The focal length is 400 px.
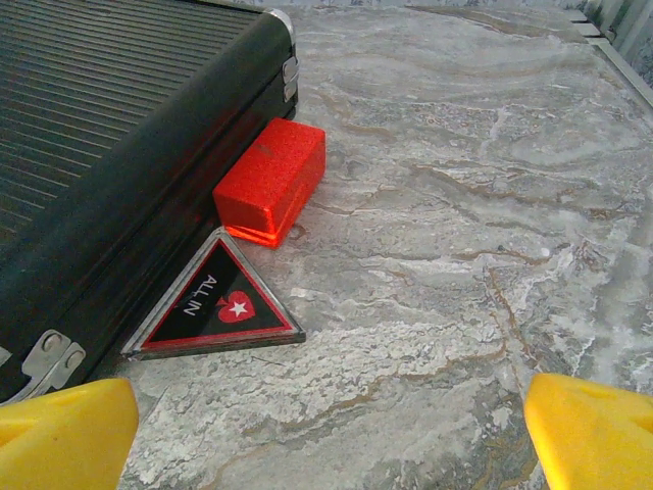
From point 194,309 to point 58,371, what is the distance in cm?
5.2

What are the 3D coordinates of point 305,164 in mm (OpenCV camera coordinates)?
(-11, -38, 190)

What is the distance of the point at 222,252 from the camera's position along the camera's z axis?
0.598 ft

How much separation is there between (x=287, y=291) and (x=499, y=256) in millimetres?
102

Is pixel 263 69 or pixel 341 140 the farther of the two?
pixel 341 140

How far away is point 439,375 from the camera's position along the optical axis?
0.507ft

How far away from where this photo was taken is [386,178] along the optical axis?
22.2cm

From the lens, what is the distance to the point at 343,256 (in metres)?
0.189

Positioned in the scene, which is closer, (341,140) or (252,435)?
(252,435)

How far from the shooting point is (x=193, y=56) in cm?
17.5

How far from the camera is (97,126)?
0.145 m

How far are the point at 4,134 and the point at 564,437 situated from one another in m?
0.193

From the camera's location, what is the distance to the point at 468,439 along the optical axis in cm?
14.0

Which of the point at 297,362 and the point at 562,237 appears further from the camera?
the point at 562,237

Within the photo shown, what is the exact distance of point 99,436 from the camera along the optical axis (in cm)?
8.1

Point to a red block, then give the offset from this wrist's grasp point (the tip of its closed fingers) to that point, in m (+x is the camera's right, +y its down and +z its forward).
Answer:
(270, 179), offset (-0.027, -0.065, 0.086)

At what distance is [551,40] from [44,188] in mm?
369

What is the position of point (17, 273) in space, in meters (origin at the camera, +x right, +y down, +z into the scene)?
(-0.085, 0.008, 0.108)
